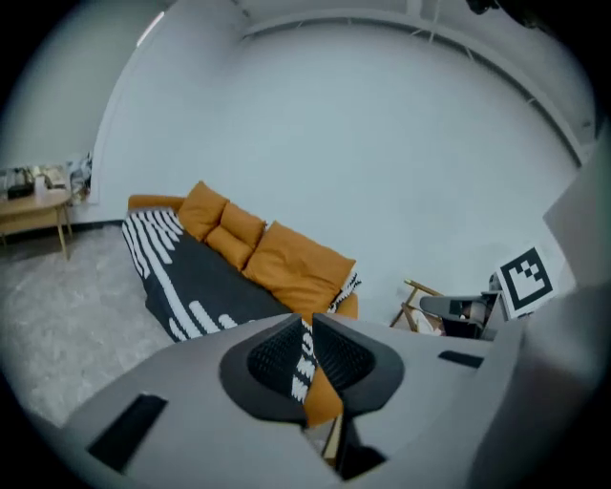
- lens-to-spot at pixel (372, 291) distance: 31.2 inches
- the spot at pixel (404, 213) z-depth: 26.3 inches
- the spot at pixel (404, 213) to the spot at pixel (372, 291) straight line: 18.8 inches
- direct distance the spot at pixel (390, 123)–the spot at pixel (326, 243): 28.9 inches
